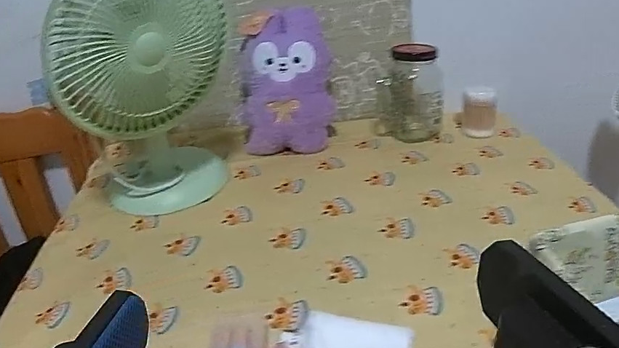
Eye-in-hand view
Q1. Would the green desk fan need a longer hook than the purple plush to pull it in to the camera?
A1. No

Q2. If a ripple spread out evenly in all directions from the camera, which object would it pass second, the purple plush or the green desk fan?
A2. The purple plush

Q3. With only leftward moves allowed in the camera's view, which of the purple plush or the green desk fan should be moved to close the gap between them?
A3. The purple plush

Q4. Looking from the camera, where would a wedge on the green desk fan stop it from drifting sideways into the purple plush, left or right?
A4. Right

